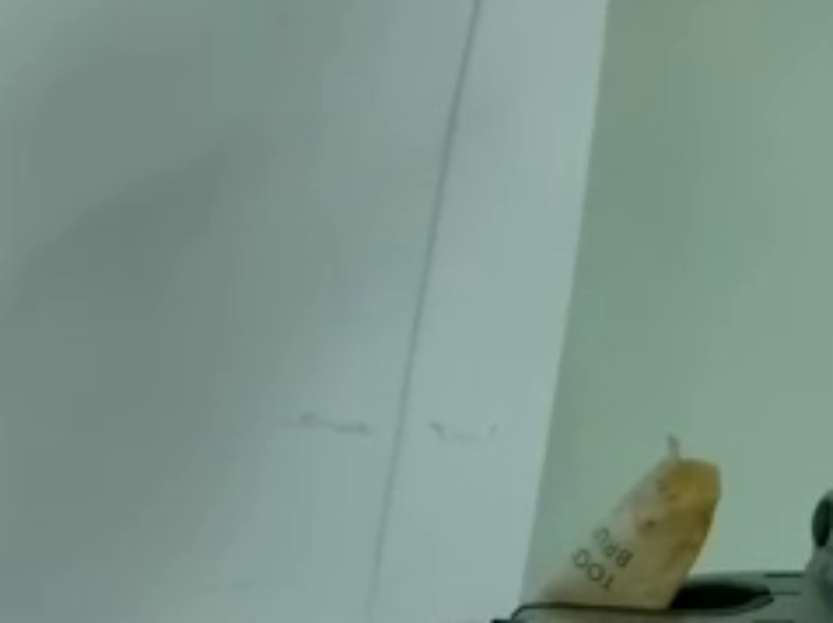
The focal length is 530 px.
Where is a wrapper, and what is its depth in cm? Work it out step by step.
Position in the image: (638, 530)
Edges: (592, 607), (719, 472)
Apparent span = sqrt((719 - 592)^2 + (607 - 472)^2) = 185 px
Real span ≈ 5.8 cm
Depth = focal length * real span / apparent span = 530 * 5.8 / 185 = 16.6 cm
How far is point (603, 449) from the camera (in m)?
0.50
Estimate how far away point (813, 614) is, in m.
0.13
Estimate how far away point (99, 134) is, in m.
0.23
